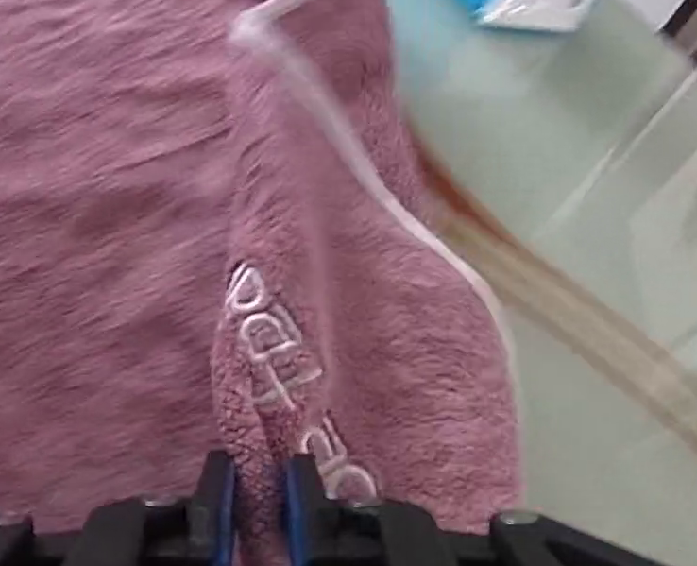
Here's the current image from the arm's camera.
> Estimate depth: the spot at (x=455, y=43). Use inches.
13.5 inches
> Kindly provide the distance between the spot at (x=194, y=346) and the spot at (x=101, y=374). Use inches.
1.1 inches
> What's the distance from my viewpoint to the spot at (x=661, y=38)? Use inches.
19.2 inches
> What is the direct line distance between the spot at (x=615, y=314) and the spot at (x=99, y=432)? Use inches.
8.0 inches
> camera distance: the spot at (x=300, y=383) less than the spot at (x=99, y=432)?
yes
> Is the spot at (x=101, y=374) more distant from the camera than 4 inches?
yes
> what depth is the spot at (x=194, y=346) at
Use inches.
7.5 inches
